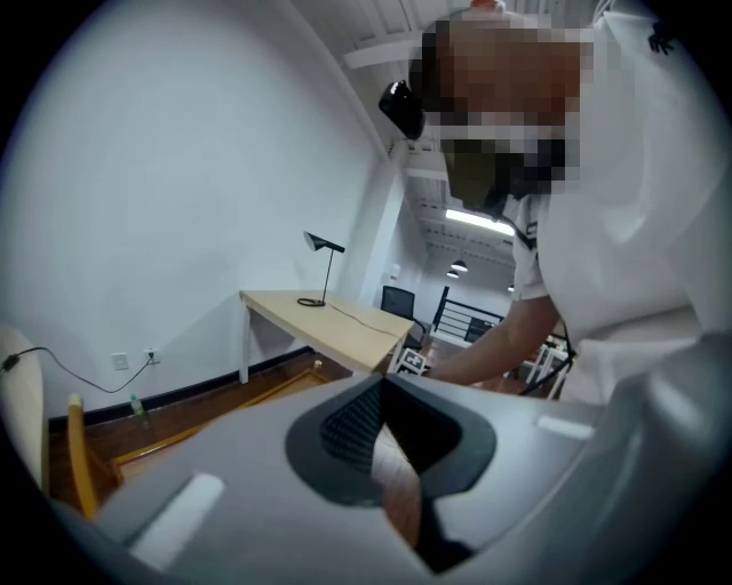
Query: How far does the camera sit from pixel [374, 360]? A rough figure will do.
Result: I'd say 25 inches.
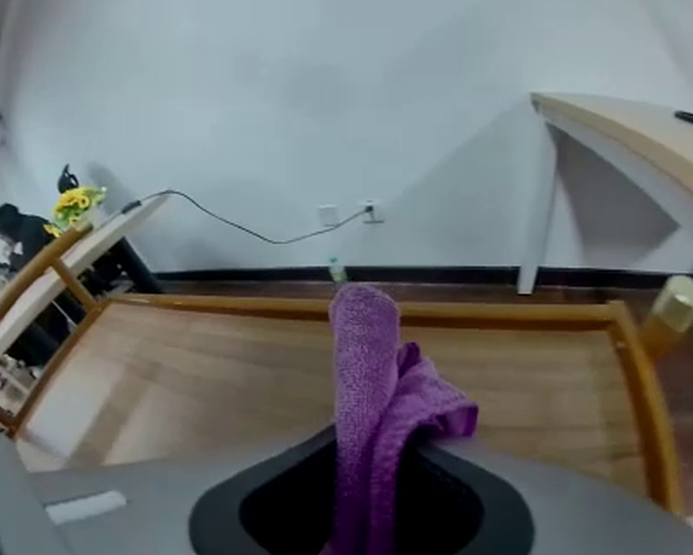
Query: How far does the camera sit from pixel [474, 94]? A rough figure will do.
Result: I'd say 23 inches.
